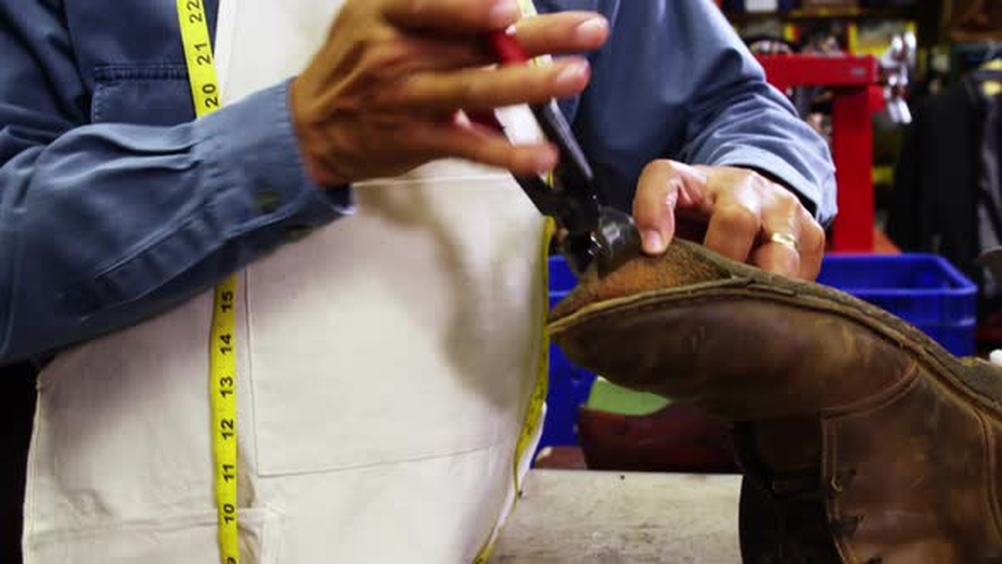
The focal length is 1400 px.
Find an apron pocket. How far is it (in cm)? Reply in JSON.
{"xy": [396, 328], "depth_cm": 90.1}
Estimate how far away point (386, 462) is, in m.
0.912
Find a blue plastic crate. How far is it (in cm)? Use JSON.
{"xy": [853, 276], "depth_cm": 178.9}
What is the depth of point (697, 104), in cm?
104.6
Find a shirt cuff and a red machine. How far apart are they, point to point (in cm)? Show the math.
Shirt cuff: at (265, 172), depth ≈ 76.9 cm
Red machine: at (844, 133), depth ≈ 179.1 cm
Offset in the image plane ≈ 58.3 cm
Depth offset = 179.1 − 76.9 = 102.2 cm
Total distance = √(offset in the image plane² + depth offset²) = √(58.3² + 102.2²) = 117.7 cm
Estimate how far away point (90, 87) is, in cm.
86.5
